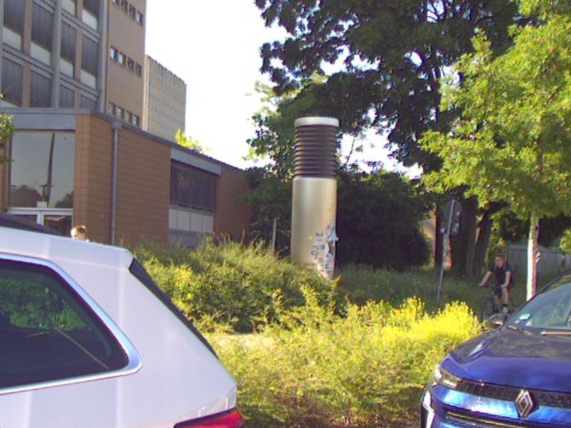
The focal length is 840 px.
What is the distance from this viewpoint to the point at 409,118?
112ft

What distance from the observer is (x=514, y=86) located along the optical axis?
12.0 meters

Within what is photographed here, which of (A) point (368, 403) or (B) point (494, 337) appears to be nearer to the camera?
(B) point (494, 337)

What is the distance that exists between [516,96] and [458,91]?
28.8 inches

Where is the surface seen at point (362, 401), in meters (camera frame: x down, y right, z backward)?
(1.62, 0.67, -7.72)

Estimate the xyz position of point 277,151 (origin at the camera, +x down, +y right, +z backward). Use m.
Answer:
(-1.60, -0.28, -22.87)

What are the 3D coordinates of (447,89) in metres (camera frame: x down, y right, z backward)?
(-1.57, 2.08, -11.94)

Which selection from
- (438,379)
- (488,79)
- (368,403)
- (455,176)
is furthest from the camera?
(455,176)

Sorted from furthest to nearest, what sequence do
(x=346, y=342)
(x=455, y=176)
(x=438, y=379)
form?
(x=455, y=176) → (x=346, y=342) → (x=438, y=379)

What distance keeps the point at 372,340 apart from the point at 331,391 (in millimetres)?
1886

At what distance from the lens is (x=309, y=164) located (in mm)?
18543

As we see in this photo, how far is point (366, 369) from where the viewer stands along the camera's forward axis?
313 inches

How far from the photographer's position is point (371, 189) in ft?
145

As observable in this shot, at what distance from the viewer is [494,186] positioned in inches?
482

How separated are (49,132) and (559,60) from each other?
15780 mm

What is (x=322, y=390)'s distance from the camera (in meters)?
7.21

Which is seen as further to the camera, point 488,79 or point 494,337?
point 488,79

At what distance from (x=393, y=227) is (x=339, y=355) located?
116ft

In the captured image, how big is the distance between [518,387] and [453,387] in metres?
0.43

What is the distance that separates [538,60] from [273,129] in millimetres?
11097

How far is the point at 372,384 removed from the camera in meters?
7.80

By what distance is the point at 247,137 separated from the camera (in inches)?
899

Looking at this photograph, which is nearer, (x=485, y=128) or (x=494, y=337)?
(x=494, y=337)
